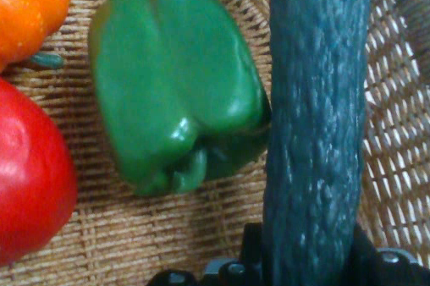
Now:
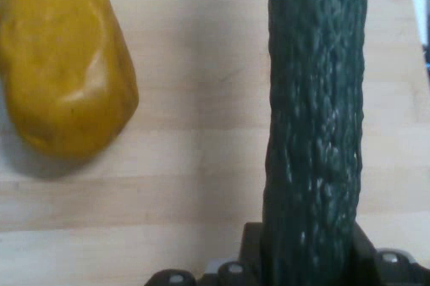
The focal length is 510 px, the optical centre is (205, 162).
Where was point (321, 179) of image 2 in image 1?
moved
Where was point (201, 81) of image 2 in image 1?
out of view
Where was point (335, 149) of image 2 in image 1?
moved
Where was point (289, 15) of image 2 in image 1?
moved
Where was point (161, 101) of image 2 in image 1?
out of view
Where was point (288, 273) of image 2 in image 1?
moved
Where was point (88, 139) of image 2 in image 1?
out of view
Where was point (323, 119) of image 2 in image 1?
moved
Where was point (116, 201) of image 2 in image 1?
out of view
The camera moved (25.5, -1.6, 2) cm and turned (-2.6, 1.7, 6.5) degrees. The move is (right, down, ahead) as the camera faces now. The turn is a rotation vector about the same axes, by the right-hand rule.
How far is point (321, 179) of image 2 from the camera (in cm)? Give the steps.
Match in image 1: it moved, so can't triangulate
Estimated depth ≈ 14.9 cm
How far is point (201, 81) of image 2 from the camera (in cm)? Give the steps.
Match in image 1: out of view, so can't triangulate
Estimated depth ≈ 26.3 cm
